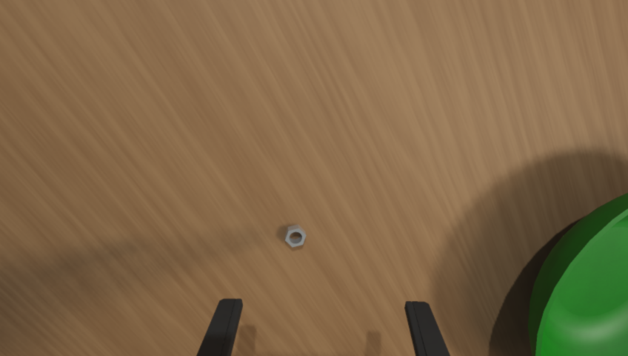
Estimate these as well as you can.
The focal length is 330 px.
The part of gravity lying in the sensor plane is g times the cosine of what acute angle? 71 deg
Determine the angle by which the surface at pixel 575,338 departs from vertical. 57 deg
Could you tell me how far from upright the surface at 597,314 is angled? 89 deg
